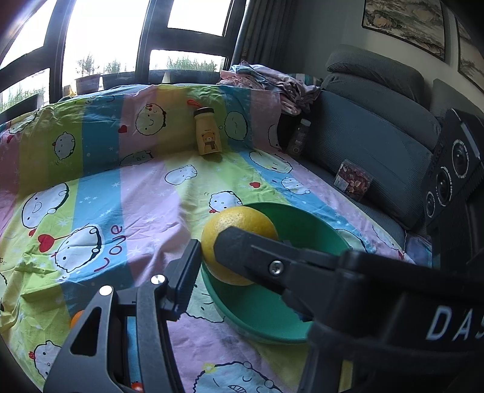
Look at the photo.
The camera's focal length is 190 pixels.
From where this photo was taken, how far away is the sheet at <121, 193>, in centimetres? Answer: 32.2cm
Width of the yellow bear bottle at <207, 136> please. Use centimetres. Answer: 6.6cm
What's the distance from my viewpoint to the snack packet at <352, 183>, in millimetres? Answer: 541mm
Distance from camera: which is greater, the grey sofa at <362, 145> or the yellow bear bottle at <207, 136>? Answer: The grey sofa
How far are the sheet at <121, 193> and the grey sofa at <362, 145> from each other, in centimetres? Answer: 76.9cm
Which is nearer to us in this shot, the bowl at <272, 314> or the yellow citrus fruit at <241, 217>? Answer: The yellow citrus fruit
